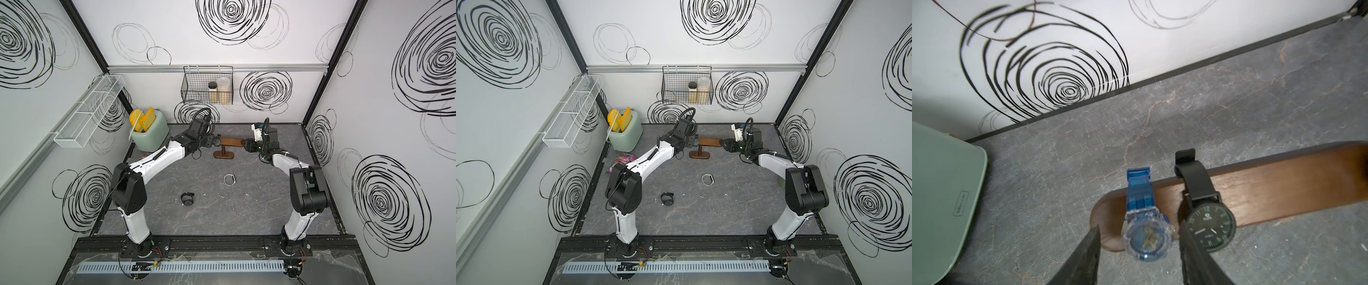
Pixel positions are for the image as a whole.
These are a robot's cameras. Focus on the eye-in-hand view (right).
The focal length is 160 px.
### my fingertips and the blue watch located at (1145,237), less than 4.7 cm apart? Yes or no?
Yes

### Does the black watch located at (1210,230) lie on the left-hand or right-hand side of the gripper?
Right

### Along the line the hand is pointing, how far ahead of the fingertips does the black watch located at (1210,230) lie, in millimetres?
Roughly 19 mm

